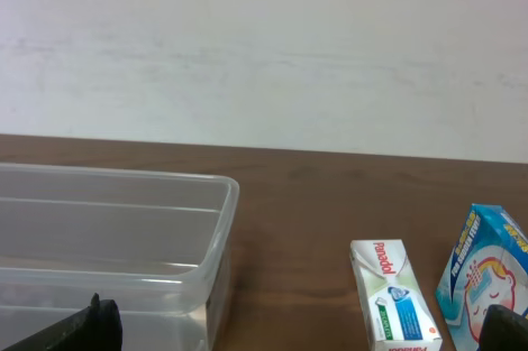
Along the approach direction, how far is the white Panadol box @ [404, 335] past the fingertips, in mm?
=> 133
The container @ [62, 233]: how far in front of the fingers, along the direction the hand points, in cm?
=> 22.1
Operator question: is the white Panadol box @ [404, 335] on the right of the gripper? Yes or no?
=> Yes.
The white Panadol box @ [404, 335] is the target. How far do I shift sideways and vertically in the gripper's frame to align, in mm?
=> 77 right and 134 down
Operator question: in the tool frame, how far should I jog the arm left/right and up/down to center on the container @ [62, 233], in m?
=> 0.224 left and 0.099 down
